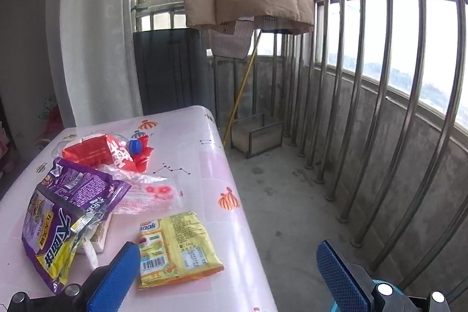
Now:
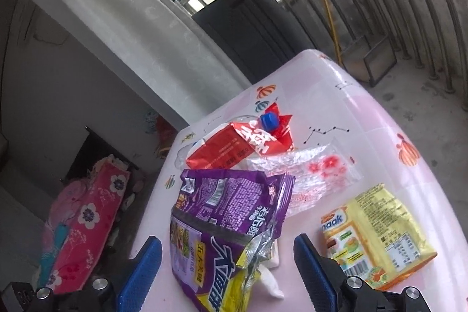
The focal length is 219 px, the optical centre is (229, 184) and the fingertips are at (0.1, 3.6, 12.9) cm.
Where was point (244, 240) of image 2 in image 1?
[81, 213]
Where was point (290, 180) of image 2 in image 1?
[127, 186]
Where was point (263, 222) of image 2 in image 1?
[98, 207]
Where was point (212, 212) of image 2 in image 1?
[66, 192]
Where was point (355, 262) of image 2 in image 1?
[156, 257]
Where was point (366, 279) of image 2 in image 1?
[161, 269]
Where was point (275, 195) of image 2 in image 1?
[112, 192]
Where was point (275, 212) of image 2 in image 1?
[108, 203]
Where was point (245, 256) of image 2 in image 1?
[78, 224]
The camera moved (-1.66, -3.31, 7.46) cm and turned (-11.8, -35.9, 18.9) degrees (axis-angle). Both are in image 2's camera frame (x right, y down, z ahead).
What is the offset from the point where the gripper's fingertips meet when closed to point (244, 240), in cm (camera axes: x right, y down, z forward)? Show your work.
Same point in image 1: (81, 213)
Lens distortion: too large to triangulate
Depth ≈ 17.2 cm
Right of the camera = (x − centre x) × depth / focal length = (244 − 229) × 17.2 / 219 = 1.2 cm
Down from the camera = (y − centre y) × depth / focal length = (240 − 184) × 17.2 / 219 = 4.4 cm
Offset = (right, down, depth) − fingertips = (1.2, 4.4, 17.2) − (0.1, 3.6, 12.9) = (1.1, 0.8, 4.3) cm
Between the fingers? no
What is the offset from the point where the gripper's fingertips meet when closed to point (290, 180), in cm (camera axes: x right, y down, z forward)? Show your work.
Same point in image 1: (127, 186)
Lens distortion: too large to triangulate
Depth ≈ 19.1 cm
Right of the camera ≈ 5.5 cm
Down from the camera ≈ -0.3 cm
Offset = (right, down, depth) − fingertips = (5.5, -0.3, 19.1) − (0.1, 3.6, 12.9) = (5.4, -3.9, 6.2) cm
Between the fingers? no
